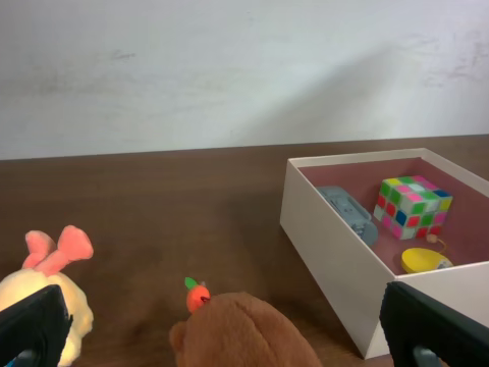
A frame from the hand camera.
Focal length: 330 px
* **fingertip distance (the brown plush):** 106 mm.
